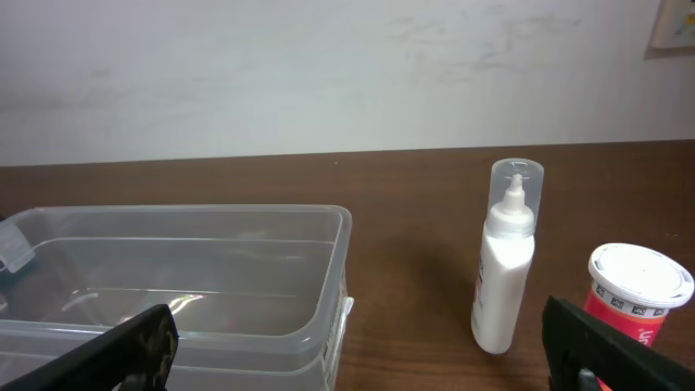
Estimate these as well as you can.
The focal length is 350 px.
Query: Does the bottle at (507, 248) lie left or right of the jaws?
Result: right
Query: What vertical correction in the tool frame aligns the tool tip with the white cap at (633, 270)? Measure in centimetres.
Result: down by 4.4
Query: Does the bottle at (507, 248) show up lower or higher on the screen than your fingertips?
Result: higher
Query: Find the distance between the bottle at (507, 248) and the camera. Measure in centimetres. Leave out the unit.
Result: 22.1
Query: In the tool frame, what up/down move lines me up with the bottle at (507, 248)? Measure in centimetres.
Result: down by 5.1
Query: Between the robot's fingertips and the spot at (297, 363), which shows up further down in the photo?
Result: the spot at (297, 363)
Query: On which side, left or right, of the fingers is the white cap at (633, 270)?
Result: right
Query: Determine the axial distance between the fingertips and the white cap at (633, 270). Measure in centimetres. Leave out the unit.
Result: 8.2
